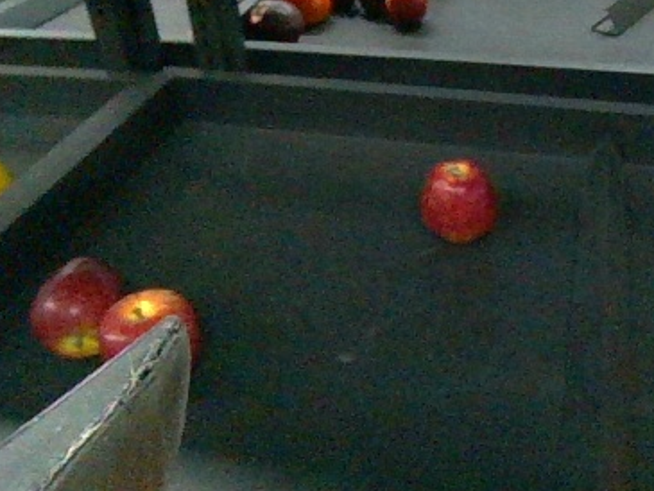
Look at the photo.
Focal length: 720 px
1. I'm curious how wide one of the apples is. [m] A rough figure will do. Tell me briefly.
I'd put it at 0.08 m.
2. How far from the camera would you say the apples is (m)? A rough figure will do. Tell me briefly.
Roughly 0.73 m.
